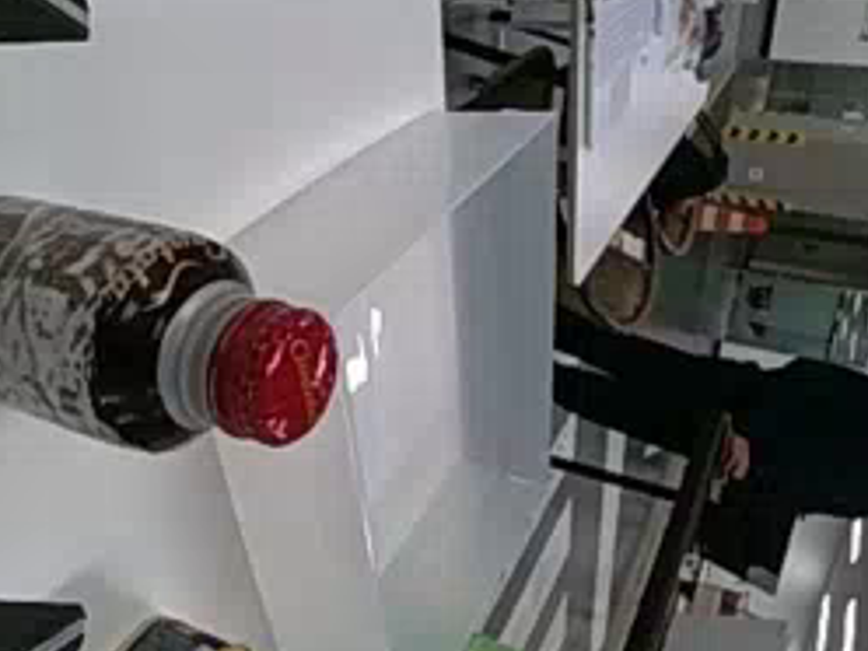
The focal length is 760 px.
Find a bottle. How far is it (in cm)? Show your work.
Position in the image: (85, 316)
Endpoints: (87, 434), (136, 223)
Apparent span = √((136 − 87)² + (434 − 223)²) = 217 px
Real span ≈ 5.9 cm
Depth = focal length × real span / apparent span = 760 × 5.9 / 217 = 20.7 cm
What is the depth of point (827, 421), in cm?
210.4
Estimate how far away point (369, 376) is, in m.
0.51
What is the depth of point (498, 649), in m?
0.61
